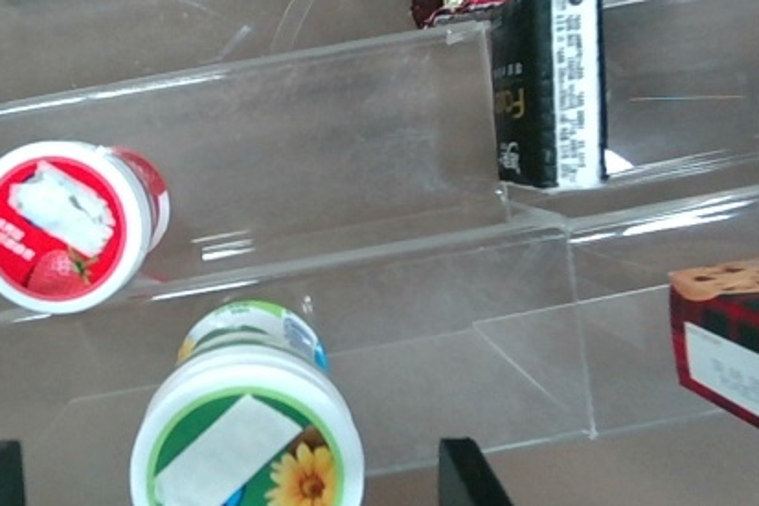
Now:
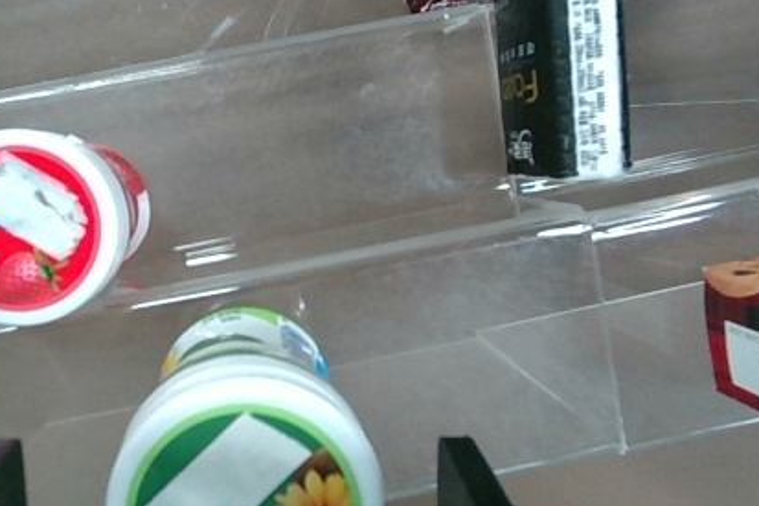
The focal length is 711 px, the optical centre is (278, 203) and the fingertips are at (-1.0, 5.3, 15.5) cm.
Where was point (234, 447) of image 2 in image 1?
[237, 423]
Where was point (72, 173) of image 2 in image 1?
[102, 181]
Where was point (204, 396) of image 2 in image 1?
[213, 380]
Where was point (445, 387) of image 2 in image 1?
[432, 375]
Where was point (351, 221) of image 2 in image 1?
[354, 221]
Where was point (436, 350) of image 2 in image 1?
[424, 342]
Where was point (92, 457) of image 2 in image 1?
[118, 428]
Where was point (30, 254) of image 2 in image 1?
[64, 252]
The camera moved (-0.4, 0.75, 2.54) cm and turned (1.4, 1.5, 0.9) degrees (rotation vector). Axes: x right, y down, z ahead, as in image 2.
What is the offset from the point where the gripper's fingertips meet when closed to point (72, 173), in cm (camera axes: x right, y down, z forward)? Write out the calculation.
Same point in image 1: (102, 181)
Lens distortion: small
With the camera's turn undone = (102, 181) rotated by (-1.4, -1.5, -0.9) degrees = (82, 201)
Parallax in y = 201 - 173 = 28 px
Pixels from centre = 201 - 203 = -2 px
Depth = (focal length × move down - pixels from centre × move ahead) / parallax = (711 × 0.75 - (-2) × 2.54) / 28 = (533.25 - (-5.08)) / 28 = 538.33 / 28 = 19.2 cm
Right of the camera = (x - centre x) × depth / focal length = (72 - 278) × 19.2 / 711 = -5.6 cm
Down from the camera = (y - centre y) × depth / focal length = (173 - 203) × 19.2 / 711 = -0.8 cm
From the fingertips = (right, down, depth) - fingertips = (-5.6, -0.8, 19.2) - (-1.0, 5.3, 15.5) = (-4.6, -6.1, 3.7) cm
Between the fingers? no
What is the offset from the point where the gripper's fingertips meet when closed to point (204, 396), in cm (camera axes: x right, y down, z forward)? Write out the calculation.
Same point in image 1: (213, 380)
Lens distortion: small
With the camera's turn undone = (213, 380) rotated by (-1.4, -1.5, -0.9) degrees = (197, 400)
Parallax in x = 197 - 204 = -7 px, too small to triangulate
Depth by eye ≈ 13.5 cm
Right of the camera = (x - centre x) × depth / focal length = (204 - 278) × 13.5 / 711 = -1.4 cm
Down from the camera = (y - centre y) × depth / focal length = (396 - 203) × 13.5 / 711 = 3.7 cm
From the fingertips = (right, down, depth) - fingertips = (-1.4, 3.7, 13.5) - (-1.0, 5.3, 15.5) = (-0.4, -1.6, -2.0) cm
Between the fingers? no
